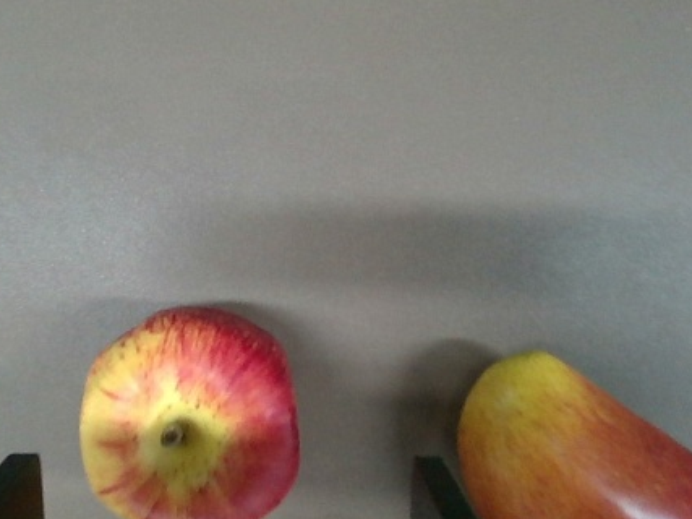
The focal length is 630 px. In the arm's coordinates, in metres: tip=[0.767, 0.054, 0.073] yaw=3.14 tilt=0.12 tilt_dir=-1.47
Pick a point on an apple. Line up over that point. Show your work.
Apple: pixel (190, 441)
Going straight down, the gripper lands at: (230, 472)
Error right in the picture ≈ -0.011 m
Error up in the picture ≈ 0.009 m
Picture right, in the arm's axes = (cos(yaw), sin(yaw)) = (cos(3.14), sin(3.14)) = (-1.000, 0.002)
Picture up, in the arm's axes = (-sin(yaw), cos(yaw)) = (-0.002, -1.000)
Move = error right × picture right + error up × picture up = -0.011 × (-1.000, 0.002) + 0.009 × (-0.002, -1.000) = (0.011, -0.009) m
Target = tip + move = (0.767, 0.054) + (0.011, -0.009) = (0.778, 0.045) m
Length of the move = √(0.011² + (-0.009)²) = 0.014 m
Lined up before the move (within 0.02 m)? 0.014 < 0.02, so yes
